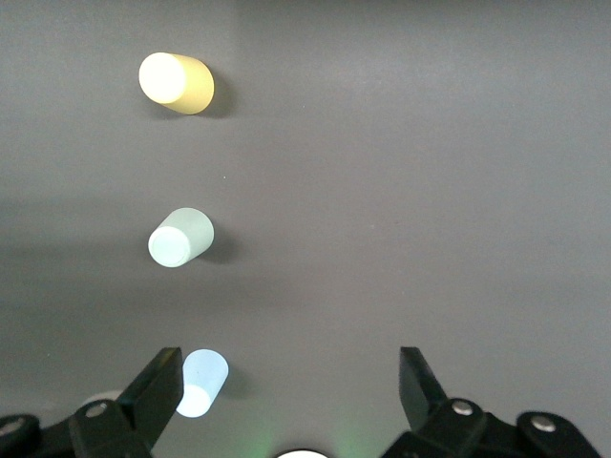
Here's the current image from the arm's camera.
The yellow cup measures 6.3 cm across.
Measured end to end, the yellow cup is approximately 10.1 cm.
